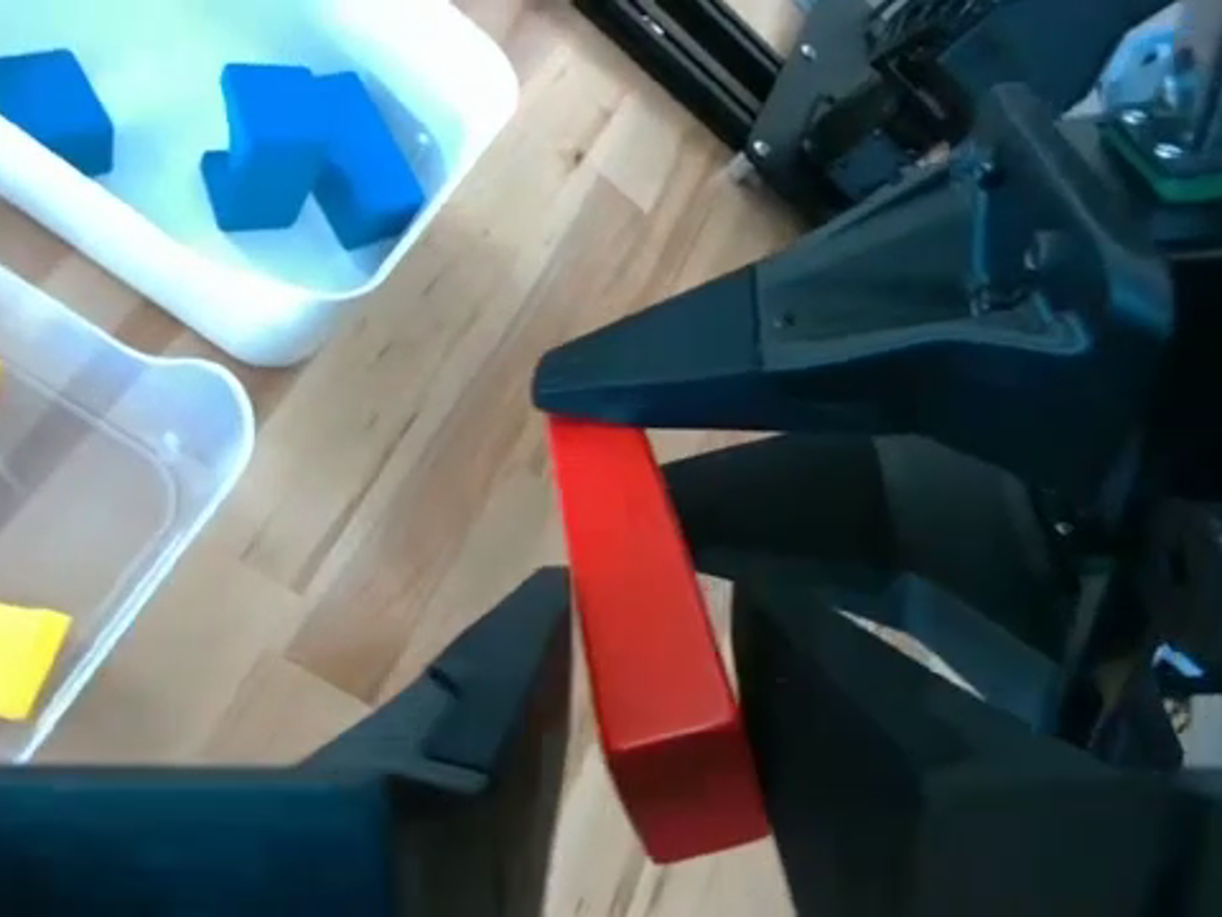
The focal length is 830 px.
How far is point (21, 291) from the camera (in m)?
0.280
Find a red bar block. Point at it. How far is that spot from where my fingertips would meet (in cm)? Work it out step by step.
Where the fingertips would meet: pixel (665, 610), depth: about 11.0 cm
Red bar block: pixel (645, 635), depth: about 9.5 cm
Forward = object depth - fingertip depth = 9.5 - 11.0 = -1.5 cm
Right of the fingertips: about -0.4 cm
Down from the fingertips: about 0.0 cm
Straight-line distance = sqrt(forward^2 + right^2 + down^2) = sqrt((-1.5)^2 + (-0.4)^2 + 0.0^2) = 1.6 cm
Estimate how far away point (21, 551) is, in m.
0.261
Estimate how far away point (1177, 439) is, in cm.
12.5
